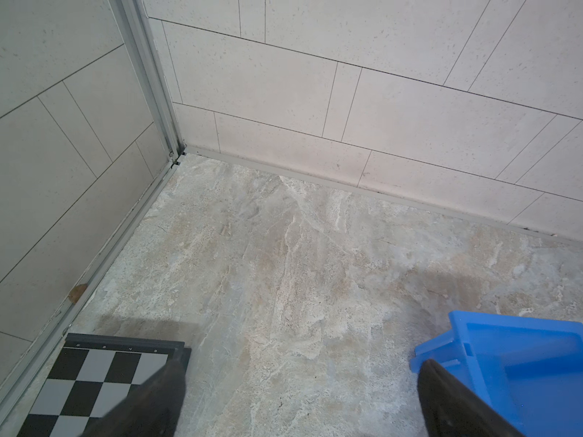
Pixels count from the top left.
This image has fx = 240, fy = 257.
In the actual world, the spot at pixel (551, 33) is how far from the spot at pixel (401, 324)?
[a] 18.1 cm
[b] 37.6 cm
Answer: [b] 37.6 cm
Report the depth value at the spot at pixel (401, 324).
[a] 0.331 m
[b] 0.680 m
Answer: [a] 0.331 m
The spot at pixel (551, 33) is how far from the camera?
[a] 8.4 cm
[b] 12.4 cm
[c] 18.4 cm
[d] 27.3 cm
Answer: [d] 27.3 cm
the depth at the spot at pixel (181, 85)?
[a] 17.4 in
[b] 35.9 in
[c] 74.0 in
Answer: [a] 17.4 in
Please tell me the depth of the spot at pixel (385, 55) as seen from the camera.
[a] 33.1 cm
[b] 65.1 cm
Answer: [a] 33.1 cm
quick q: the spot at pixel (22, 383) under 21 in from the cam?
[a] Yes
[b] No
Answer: [a] Yes
